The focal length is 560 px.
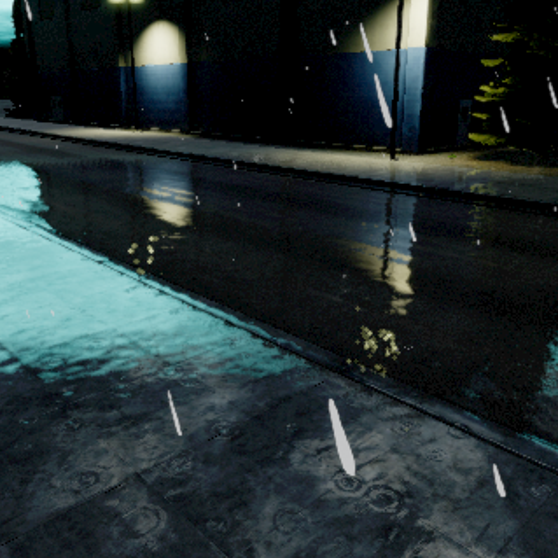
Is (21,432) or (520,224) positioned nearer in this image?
(21,432)

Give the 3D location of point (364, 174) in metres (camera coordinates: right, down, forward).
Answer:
(3.23, -4.03, 21.06)

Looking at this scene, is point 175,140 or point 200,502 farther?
point 175,140

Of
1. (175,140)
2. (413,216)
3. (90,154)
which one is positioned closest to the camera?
(413,216)

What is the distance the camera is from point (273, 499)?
4430 mm

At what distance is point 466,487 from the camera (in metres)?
4.58

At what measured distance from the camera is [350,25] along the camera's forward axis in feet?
98.5

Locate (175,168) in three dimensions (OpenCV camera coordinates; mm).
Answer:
(-4578, -4929, 24408)

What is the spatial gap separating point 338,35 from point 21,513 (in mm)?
31129

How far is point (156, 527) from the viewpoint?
163 inches

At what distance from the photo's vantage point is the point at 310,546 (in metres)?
3.99

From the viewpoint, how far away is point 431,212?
1576 cm

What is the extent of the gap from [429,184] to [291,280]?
34.0 feet

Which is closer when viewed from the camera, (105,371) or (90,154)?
(105,371)

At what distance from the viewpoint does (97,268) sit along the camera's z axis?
995cm

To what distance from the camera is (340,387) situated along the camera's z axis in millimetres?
6048

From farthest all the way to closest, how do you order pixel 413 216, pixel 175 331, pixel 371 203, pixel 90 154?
pixel 90 154 > pixel 371 203 > pixel 413 216 > pixel 175 331

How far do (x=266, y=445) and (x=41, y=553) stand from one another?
196 cm

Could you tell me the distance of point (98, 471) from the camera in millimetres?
4727

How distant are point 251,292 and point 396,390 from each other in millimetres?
4102

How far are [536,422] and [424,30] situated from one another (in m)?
25.0

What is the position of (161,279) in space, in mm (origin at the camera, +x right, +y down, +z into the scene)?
(-1967, -26, 9330)

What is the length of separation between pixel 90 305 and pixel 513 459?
5.97 m
